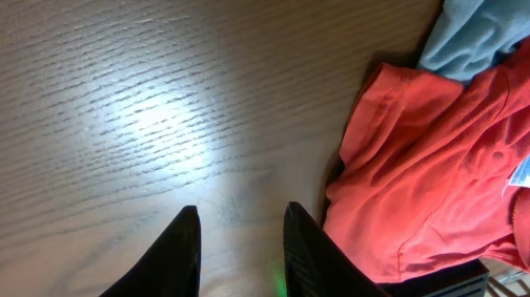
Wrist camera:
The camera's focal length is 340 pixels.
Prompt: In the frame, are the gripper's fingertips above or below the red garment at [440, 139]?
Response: Below.

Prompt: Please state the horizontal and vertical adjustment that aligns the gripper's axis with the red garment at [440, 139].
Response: Right: 0.125 m; down: 0.036 m.

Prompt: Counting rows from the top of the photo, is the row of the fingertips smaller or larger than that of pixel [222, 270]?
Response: Smaller.

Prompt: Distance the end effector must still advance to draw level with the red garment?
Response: Approximately 0.114 m.

